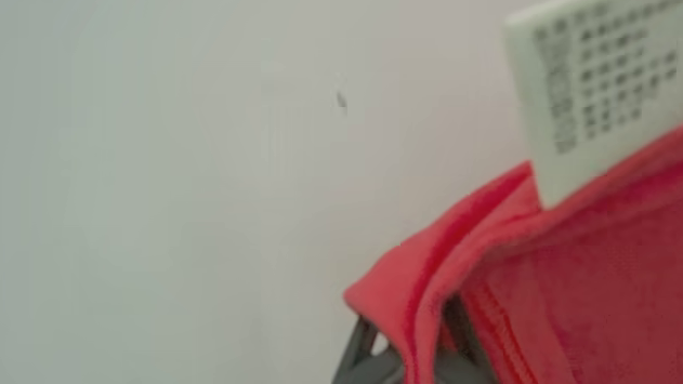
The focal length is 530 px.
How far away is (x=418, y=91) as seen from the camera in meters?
0.274

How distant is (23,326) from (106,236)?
0.066 m

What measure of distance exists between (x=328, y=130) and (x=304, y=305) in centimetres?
10.5

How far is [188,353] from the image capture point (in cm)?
30.4

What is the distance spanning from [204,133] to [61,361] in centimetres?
14.8

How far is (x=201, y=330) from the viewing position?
11.83 inches

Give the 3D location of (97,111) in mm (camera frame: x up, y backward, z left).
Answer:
(34, -246, 105)

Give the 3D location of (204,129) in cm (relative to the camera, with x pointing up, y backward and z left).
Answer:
(2.9, -25.9, 6.3)

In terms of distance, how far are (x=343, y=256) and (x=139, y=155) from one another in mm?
117

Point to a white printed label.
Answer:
(621,64)

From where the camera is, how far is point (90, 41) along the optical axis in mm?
235

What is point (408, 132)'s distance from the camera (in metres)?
0.281

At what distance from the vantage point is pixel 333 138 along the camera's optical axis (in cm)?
27.4

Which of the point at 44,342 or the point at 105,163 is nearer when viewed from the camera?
the point at 105,163

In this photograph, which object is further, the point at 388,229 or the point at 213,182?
the point at 388,229

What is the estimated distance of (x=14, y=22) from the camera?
0.745ft

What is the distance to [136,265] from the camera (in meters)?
0.277

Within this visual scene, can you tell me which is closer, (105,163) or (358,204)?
(105,163)
